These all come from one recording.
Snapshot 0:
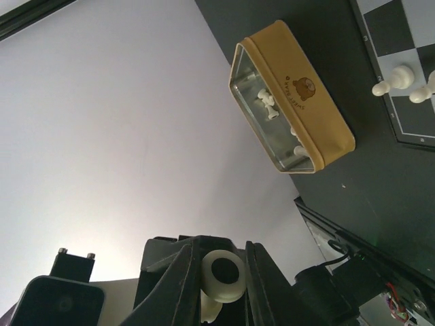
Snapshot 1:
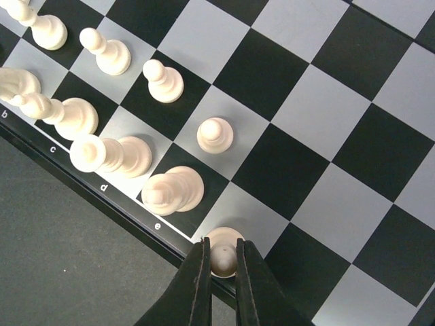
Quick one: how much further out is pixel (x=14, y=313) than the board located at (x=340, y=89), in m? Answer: 0.027 m
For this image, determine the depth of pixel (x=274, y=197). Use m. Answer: 0.117 m
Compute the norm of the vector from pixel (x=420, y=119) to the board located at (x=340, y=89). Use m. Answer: 0.036 m
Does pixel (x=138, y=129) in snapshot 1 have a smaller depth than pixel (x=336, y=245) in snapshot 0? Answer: Yes
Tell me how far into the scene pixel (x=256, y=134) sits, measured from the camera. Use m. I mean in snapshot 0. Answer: 0.480 m
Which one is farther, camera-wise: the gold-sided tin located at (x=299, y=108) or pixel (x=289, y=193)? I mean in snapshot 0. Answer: Pixel (x=289, y=193)
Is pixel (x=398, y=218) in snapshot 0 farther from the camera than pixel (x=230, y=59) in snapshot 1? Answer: Yes
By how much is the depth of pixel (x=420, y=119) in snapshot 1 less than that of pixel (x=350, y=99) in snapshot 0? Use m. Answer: 0.160 m
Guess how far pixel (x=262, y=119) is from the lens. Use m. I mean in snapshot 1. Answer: 0.118 m
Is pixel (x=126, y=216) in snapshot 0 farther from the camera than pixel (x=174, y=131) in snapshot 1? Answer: Yes
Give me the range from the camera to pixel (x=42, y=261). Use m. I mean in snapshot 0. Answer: 0.694 m
